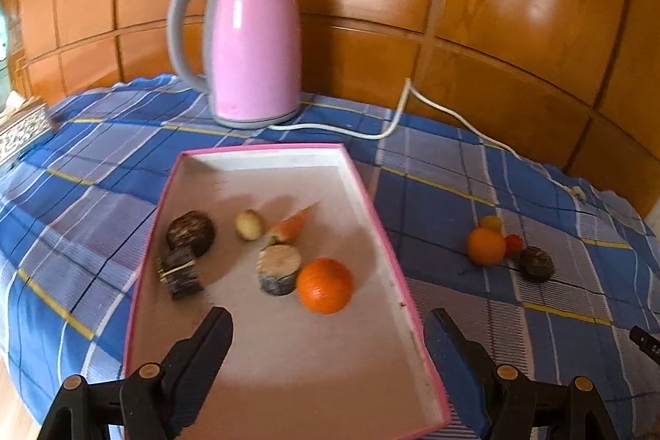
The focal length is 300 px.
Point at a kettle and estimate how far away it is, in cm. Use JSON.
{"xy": [251, 46], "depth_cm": 31.8}
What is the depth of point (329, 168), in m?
0.332
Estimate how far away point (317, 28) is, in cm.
44.6
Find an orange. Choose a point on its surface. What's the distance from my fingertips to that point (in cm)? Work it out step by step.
Where the fingertips would meet: pixel (326, 306), depth ≈ 13.1 cm
Orange: pixel (325, 282), depth ≈ 18.7 cm
Forward = object depth − fingertip depth = 18.7 − 13.1 = 5.6 cm
Right of the fingertips ≈ -0.1 cm
Down from the fingertips ≈ -0.1 cm
Straight-line distance = √(forward² + right² + down²) = √(5.6² + (-0.1)² + (-0.1)²) = 5.6 cm
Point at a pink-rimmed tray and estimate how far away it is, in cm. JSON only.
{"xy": [306, 387], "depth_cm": 16.6}
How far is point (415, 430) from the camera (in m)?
0.146
